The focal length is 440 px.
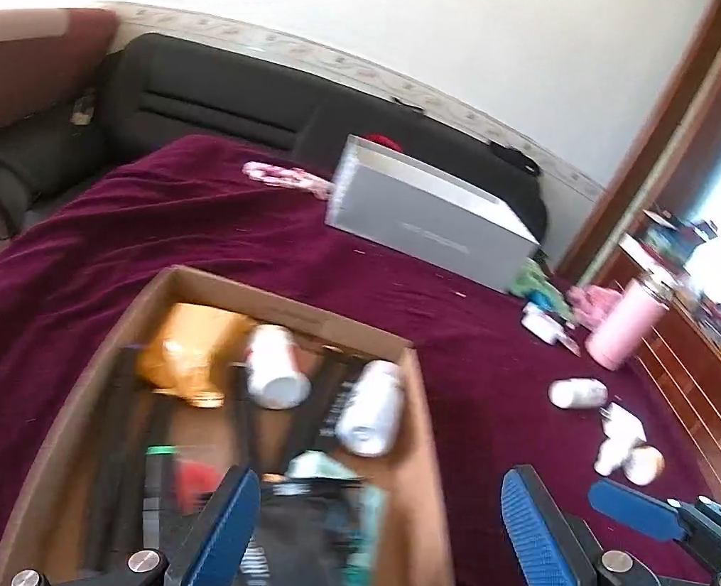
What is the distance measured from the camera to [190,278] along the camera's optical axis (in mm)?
303

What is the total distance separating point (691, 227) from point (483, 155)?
2.639ft

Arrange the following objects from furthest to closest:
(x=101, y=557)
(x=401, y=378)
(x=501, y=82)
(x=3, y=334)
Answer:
(x=501, y=82), (x=401, y=378), (x=3, y=334), (x=101, y=557)

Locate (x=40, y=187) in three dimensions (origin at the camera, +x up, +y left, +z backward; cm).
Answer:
(32.5, 85.8, -92.4)

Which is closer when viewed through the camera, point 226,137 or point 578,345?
point 578,345

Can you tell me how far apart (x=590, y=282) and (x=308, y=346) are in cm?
157.7

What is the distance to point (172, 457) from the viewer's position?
0.624 feet

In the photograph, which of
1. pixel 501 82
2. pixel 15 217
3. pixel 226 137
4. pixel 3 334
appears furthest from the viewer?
pixel 501 82

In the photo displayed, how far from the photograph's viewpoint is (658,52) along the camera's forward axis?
1418mm

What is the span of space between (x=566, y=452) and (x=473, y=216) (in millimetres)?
319

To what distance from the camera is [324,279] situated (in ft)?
1.451

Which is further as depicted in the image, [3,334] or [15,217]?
[15,217]

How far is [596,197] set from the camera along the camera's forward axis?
1.813 m

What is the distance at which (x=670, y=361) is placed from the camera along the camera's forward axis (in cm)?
101.5

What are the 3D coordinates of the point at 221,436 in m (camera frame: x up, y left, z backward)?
(-0.081, 0.082, -0.233)

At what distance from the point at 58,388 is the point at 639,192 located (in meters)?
1.923

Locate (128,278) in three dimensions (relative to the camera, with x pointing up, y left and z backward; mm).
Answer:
(18, 189, -322)

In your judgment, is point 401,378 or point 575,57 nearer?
point 401,378

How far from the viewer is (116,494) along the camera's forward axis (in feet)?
0.539

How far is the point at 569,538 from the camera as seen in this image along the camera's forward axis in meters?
0.071

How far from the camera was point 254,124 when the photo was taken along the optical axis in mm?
1383

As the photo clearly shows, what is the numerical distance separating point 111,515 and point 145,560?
0.125m

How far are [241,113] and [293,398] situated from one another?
1348 millimetres
